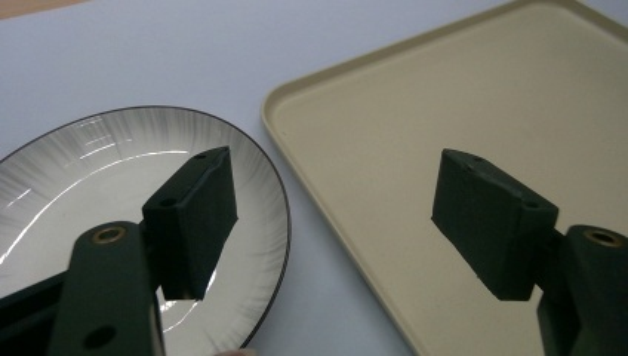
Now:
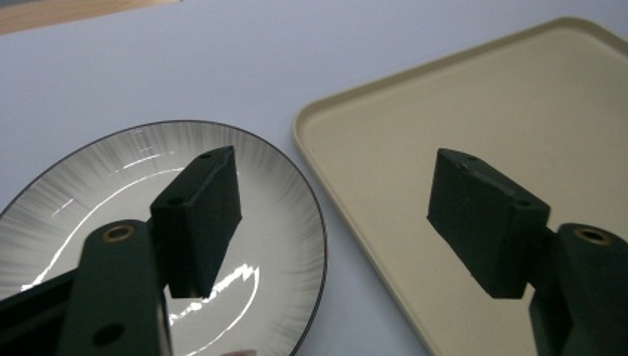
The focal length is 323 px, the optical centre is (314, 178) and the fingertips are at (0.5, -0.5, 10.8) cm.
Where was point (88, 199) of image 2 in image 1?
[47, 189]
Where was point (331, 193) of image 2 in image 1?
[302, 179]
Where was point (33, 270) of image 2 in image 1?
out of view
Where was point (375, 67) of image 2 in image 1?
[348, 48]
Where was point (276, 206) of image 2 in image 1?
[243, 189]
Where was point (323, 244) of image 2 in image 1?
[286, 224]
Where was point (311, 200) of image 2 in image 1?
[276, 182]
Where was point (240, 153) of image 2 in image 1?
[207, 138]
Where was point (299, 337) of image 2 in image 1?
[260, 316]
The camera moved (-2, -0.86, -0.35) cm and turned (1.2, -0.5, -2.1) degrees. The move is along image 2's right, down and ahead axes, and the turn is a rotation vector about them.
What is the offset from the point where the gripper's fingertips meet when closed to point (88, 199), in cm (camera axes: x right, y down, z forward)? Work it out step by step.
Same point in image 1: (47, 189)
Lens distortion: small
Without the rotation = (47, 189) rotated by (-1.2, 0.5, 2.1) degrees = (51, 186)
Shift in x = 51 - 88 = -37 px
Pixels from centre = 51 - 314 = -263 px
Depth = (focal length · move right - pixels from centre · move ahead) / shift = (323 · (-2) - (-263) · (-0.35)) / (-37) = (-646 - 92.05) / (-37) = -738.05 / (-37) = 19.9 cm
Right of the camera ≈ -14.1 cm
Down from the camera ≈ 1.3 cm
From the fingertips = (right, down, depth) - fingertips = (-14.1, 1.3, 19.9) - (0.5, -0.5, 10.8) = (-14.6, 1.8, 9.1) cm
Would the fingertips close on that exact spot? no
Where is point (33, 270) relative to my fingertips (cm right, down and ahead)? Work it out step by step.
Same point in image 1: out of view, so can't triangulate
Depth by eye ≈ 18.0 cm
Right of the camera ≈ -15.9 cm
Down from the camera ≈ 5.2 cm
From the fingertips = (right, down, depth) - fingertips = (-15.9, 5.2, 18.0) - (0.5, -0.5, 10.8) = (-16.4, 5.7, 7.2) cm
Would the fingertips close on that exact spot? no
